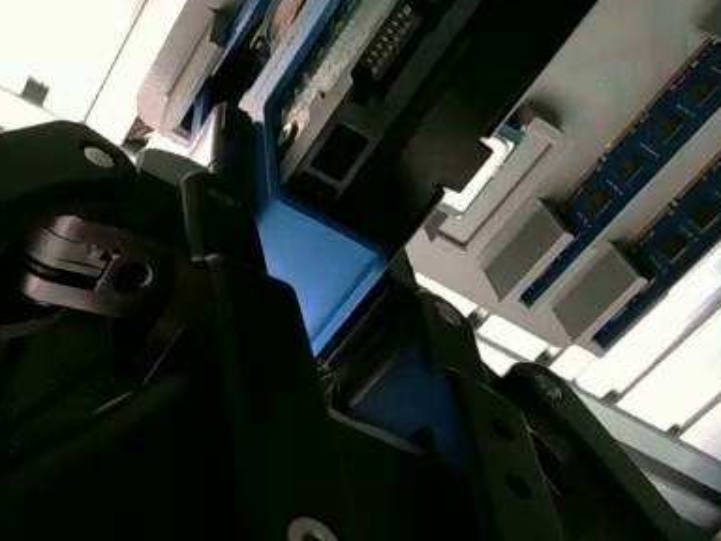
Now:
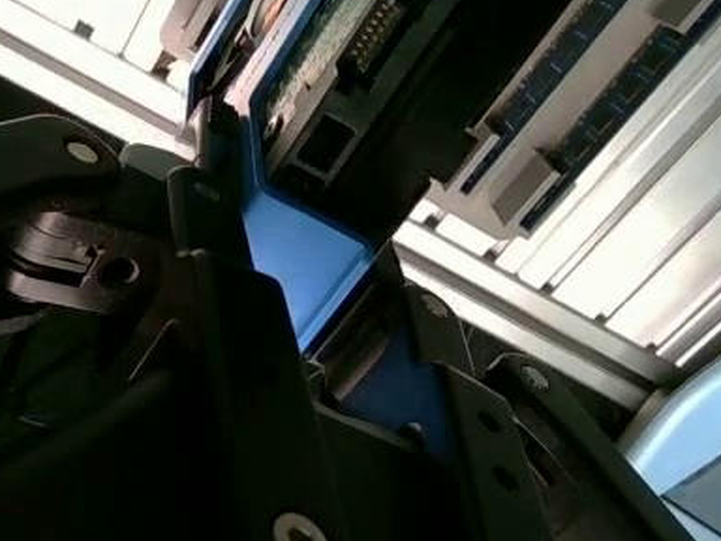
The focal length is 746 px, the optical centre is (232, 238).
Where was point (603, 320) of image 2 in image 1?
[677, 431]
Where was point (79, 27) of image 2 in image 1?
[30, 88]
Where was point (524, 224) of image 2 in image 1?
[597, 338]
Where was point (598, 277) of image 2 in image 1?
[670, 384]
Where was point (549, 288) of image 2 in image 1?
[613, 396]
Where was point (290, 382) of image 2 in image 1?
on the gripper
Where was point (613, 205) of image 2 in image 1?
[696, 303]
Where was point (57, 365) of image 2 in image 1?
[40, 404]
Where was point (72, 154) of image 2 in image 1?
on the gripper
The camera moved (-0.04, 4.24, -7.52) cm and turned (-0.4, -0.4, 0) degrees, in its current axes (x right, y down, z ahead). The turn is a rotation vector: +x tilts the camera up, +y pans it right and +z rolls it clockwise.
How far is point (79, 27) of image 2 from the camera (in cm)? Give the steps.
Same point in image 1: (30, 88)
Lens distortion: small
Corrected for the turn = (30, 88) rotated by (0.4, 0.4, 0) degrees = (35, 83)
Parallax in y = 83 - 27 = 56 px
Pixels from centre = 83 - 238 = -155 px
Depth = (focal length · move down - pixels from centre · move ahead) / parallax = (746 · 4.24 - (-155) · (-7.52)) / 56 = (3163.04 - 1165.6) / 56 = 1997.44 / 56 = 35.7 cm
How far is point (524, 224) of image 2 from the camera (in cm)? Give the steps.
Same point in image 1: (597, 338)
Lens distortion: small
Corrected for the turn = (597, 338) rotated by (0.4, 0.4, 0) degrees = (603, 333)
Parallax in y = 333 - 224 = 109 px
Pixels from centre = 333 - 238 = 95 px
Depth = (focal length · move down - pixels from centre · move ahead) / parallax = (746 · 4.24 - 95 · (-7.52)) / 109 = (3163.04 - (-714.4)) / 109 = 3877.44 / 109 = 35.6 cm
